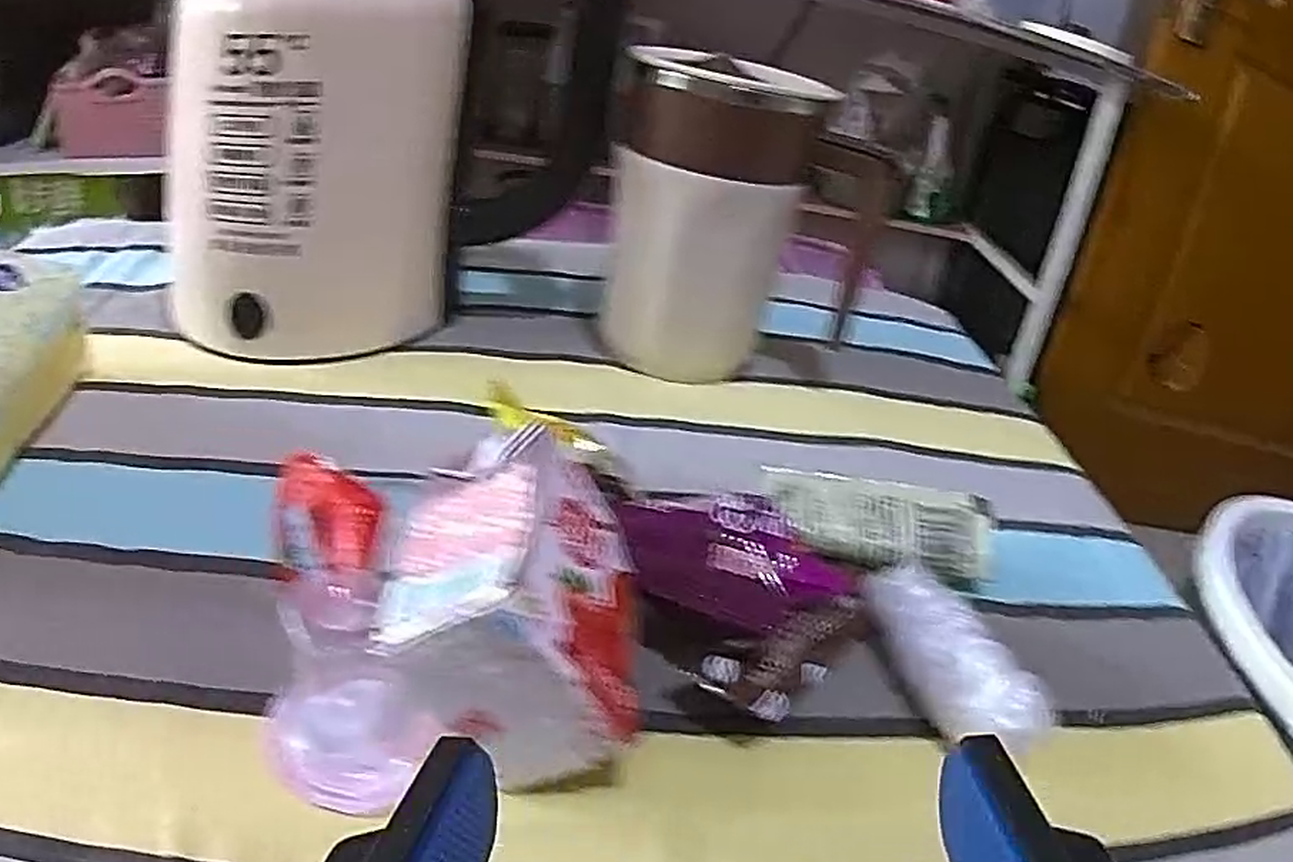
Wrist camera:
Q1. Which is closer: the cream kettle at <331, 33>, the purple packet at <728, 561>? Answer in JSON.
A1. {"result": "purple packet"}

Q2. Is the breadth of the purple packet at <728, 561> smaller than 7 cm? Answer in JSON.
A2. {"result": true}

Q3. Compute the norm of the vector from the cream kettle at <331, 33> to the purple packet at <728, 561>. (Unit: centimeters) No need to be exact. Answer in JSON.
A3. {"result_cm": 24}

